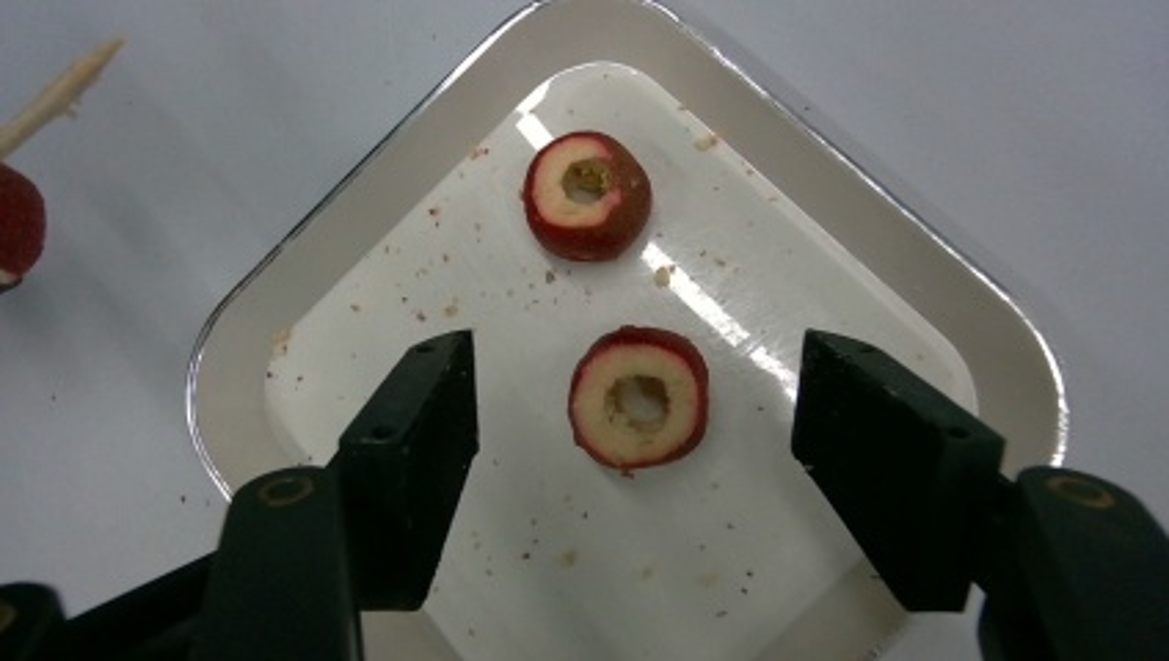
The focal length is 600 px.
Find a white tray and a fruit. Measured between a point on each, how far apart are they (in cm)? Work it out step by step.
White tray: at (693, 560), depth ≈ 13.3 cm
Fruit: at (585, 183), depth ≈ 13.4 cm
Offset across the image ≈ 8.8 cm
Depth offset = 13.4 - 13.3 = 0.1 cm
Straight-line distance = √(offset across the image² + depth offset²) = √(8.8² + 0.1²) = 8.8 cm
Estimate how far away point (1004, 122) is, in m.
0.137
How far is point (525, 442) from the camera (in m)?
0.143
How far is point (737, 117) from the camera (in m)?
0.138
